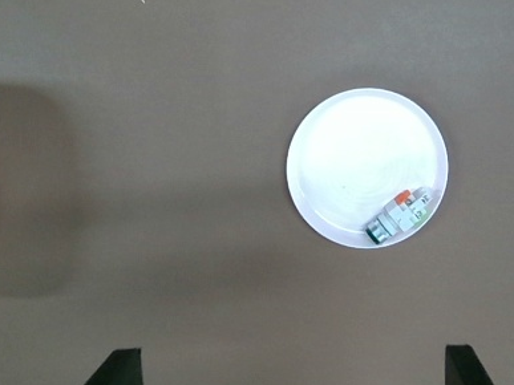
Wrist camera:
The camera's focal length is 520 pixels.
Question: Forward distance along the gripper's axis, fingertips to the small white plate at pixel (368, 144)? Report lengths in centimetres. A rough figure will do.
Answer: around 44 cm

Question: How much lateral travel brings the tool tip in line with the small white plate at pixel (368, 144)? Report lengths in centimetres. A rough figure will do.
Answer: right by 6 cm

